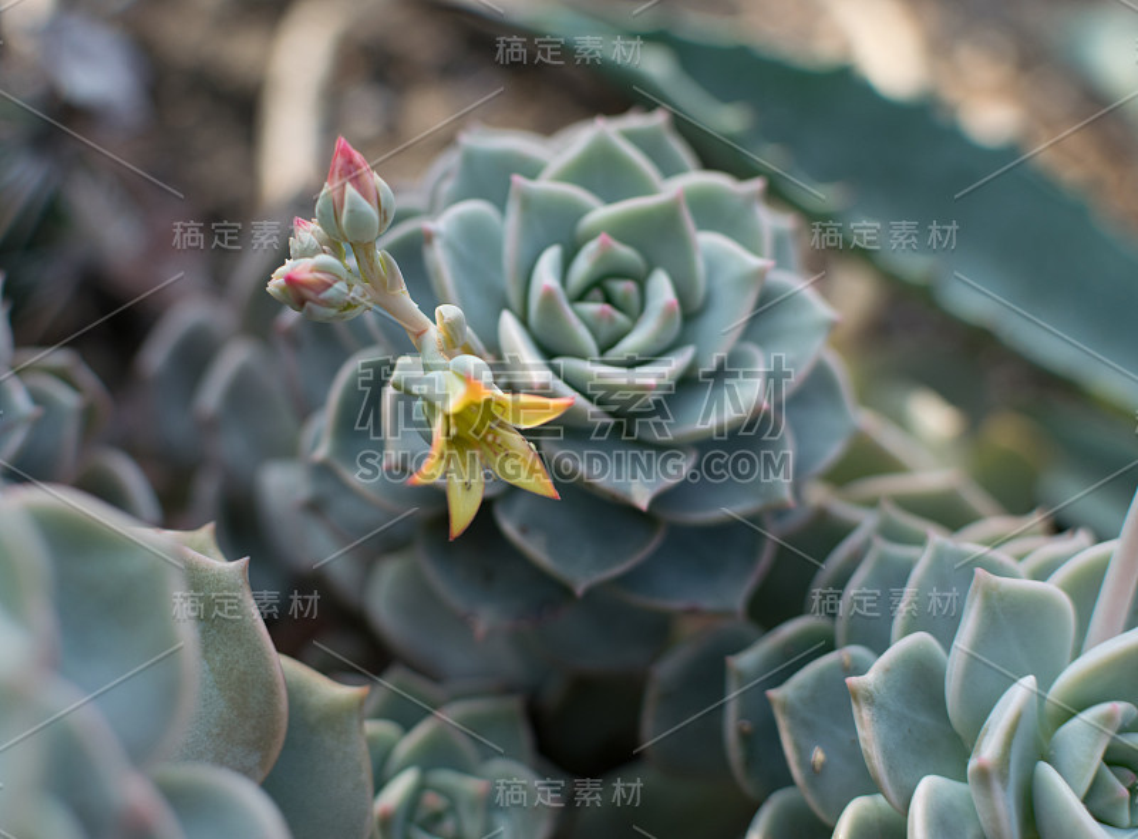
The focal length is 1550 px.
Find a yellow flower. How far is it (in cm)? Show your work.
Location: (482, 441)
Endpoints: (451, 538), (504, 393)
Span in the image = √((504 − 451)² + (538 − 393)²) = 154 px
Real span ≈ 2.3 cm
Depth = focal length × real span ÷ span in the image = 1550 × 2.3 ÷ 154 = 23.1 cm
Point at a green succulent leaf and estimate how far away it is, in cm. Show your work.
Location: (232, 673)
Endpoints: (218, 562), (246, 775)
Span in the image = √((246 − 218)² + (775 − 562)²) = 215 px
Real span ≈ 3.4 cm
Depth = focal length × real span ÷ span in the image = 1550 × 3.4 ÷ 215 = 24.5 cm
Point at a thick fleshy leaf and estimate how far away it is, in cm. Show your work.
Location: (121, 616)
Endpoints: (61, 488), (167, 752)
Span in the image = √((167 − 61)² + (752 − 488)²) = 284 px
Real span ≈ 4.2 cm
Depth = focal length × real span ÷ span in the image = 1550 × 4.2 ÷ 284 = 22.9 cm
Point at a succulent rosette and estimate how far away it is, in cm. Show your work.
Location: (623, 351)
Endpoints: (478, 130), (756, 578)
Span in the image = √((756 − 478)² + (578 − 130)²) = 527 px
Real span ≈ 9.9 cm
Depth = focal length × real span ÷ span in the image = 1550 × 9.9 ÷ 527 = 29.1 cm
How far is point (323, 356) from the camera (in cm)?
31.8
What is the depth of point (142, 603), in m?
0.230
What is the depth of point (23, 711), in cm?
20.7
